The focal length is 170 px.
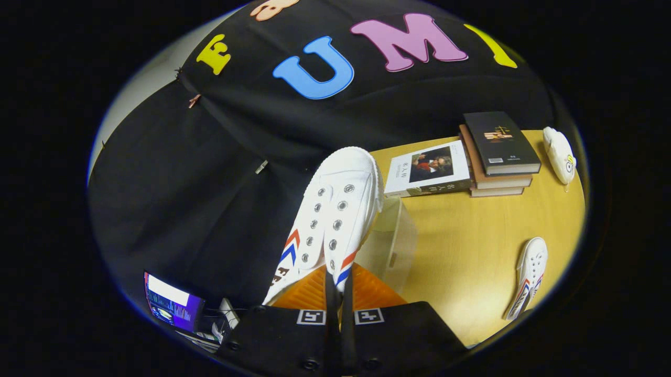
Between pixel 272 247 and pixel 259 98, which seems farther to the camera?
pixel 272 247

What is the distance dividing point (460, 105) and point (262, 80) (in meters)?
0.93

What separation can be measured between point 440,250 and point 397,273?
5.63 inches

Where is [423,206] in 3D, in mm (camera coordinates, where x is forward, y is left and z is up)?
(468, -249, -37)

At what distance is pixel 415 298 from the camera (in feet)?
1.03

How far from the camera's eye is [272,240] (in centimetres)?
104.5

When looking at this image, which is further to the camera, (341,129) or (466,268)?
(341,129)

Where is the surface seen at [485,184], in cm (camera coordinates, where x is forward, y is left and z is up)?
(31.6, -36.4, 3.2)

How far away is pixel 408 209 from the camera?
49.6 cm

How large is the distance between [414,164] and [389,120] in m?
0.32

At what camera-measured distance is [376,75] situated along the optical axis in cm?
51.4

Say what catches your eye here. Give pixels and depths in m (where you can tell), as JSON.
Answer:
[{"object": "separate book", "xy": [427, 170], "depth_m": 0.467}, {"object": "clear plastic storage box", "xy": [393, 241]}, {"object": "small white toy", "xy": [560, 154]}, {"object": "lit screen", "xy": [170, 303]}, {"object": "wooden table", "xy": [472, 252], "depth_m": 0.298}, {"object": "white canvas shoe", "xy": [335, 209]}]

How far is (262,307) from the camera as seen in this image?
0.06 meters

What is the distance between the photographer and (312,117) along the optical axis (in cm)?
77.5

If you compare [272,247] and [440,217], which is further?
[272,247]

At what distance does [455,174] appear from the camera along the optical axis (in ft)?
1.25

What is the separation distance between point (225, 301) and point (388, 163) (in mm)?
1262

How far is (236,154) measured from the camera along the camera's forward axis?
93.0cm
